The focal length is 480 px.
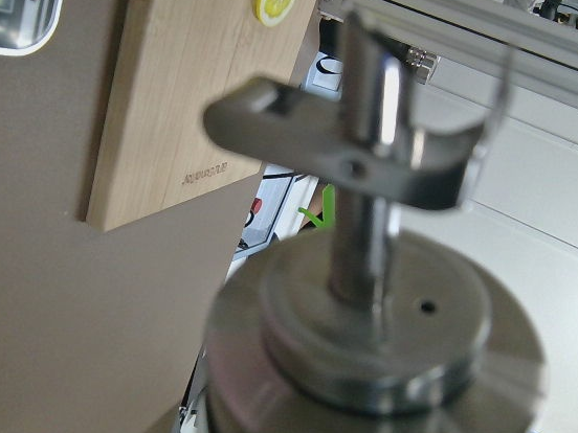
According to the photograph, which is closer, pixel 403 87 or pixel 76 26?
pixel 403 87

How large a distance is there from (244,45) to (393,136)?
11.93 inches

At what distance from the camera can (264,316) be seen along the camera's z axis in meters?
0.147

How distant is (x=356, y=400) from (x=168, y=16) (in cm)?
25.2

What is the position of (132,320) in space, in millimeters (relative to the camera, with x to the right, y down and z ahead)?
(-153, 102, 477)

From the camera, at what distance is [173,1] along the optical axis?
289 mm

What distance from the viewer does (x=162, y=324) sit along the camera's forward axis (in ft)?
1.799

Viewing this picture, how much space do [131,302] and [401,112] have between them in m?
0.399

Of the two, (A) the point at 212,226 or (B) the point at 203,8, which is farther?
(A) the point at 212,226

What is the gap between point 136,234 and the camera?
408 mm

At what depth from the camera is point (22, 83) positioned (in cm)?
24.3

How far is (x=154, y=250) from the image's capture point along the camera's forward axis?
0.449m

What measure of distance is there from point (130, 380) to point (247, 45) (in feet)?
1.247

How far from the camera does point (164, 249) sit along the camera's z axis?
1.533 ft

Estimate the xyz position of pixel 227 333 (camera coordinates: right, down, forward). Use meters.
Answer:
(-0.019, 0.036, 0.150)

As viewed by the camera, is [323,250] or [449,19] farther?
[449,19]

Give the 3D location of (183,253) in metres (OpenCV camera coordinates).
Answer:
(-0.110, 0.039, 0.509)

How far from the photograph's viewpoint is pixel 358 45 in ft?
0.364

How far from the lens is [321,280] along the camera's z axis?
154 millimetres

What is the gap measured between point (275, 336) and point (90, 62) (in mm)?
214

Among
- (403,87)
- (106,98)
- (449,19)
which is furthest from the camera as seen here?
(449,19)

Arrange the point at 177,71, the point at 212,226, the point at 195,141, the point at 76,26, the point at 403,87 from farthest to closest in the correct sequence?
the point at 212,226
the point at 195,141
the point at 177,71
the point at 76,26
the point at 403,87

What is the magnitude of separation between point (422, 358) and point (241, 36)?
0.314 m
